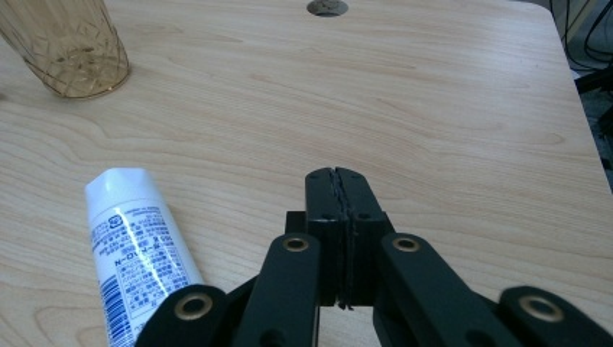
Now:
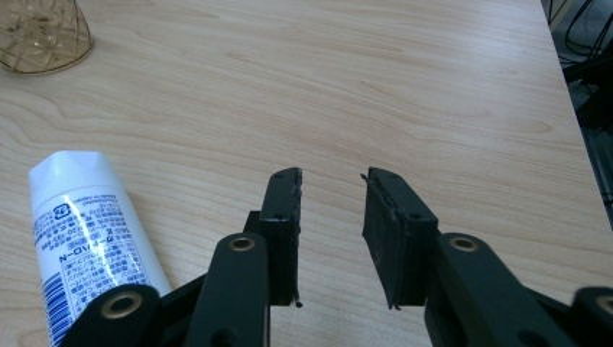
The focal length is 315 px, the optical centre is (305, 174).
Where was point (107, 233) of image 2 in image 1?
[154, 241]
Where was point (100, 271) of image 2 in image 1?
[149, 274]
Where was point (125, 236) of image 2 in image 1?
[168, 243]
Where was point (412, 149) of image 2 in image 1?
[427, 162]
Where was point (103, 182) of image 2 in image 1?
[147, 196]
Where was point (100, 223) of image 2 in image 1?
[148, 232]
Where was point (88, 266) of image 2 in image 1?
[139, 270]
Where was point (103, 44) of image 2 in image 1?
[139, 69]
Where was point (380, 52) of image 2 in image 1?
[395, 70]
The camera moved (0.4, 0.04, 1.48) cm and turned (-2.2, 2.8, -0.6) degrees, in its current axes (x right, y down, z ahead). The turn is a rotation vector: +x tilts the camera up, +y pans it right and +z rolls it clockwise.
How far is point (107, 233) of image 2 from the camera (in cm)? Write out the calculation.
Match in image 1: (154, 241)
Lens distortion: small
Corrected for the turn = (154, 241) rotated by (2.2, -2.8, 0.6) degrees = (135, 228)
Parallax in x = 135 - 107 = 28 px
Pixels from centre = 135 - 305 = -170 px
Depth = (focal length · move right - pixels from centre · move ahead) / parallax = (315 · 0.4 - (-170) · 1.48) / 28 = (126 - (-251.6)) / 28 = 377.6 / 28 = 13.5 cm
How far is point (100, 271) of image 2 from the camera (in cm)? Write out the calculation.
Match in image 1: (149, 274)
Lens distortion: small
Corrected for the turn = (149, 274) rotated by (2.2, -2.8, 0.6) degrees = (130, 262)
Parallax in x = 130 - 100 = 30 px
Pixels from centre = 130 - 305 = -175 px
Depth = (focal length · move right - pixels from centre · move ahead) / parallax = (315 · 0.4 - (-175) · 1.48) / 30 = (126 - (-259)) / 30 = 385 / 30 = 12.8 cm
